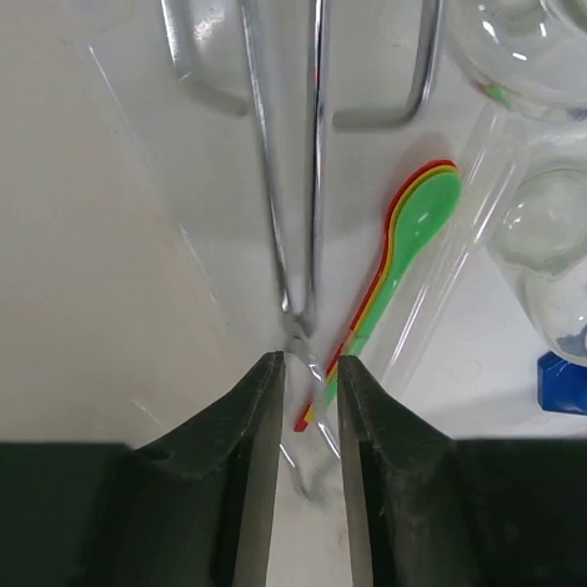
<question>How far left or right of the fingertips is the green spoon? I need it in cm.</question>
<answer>Right: 4.1cm</answer>
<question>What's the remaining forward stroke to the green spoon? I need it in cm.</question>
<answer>About 5.2cm</answer>
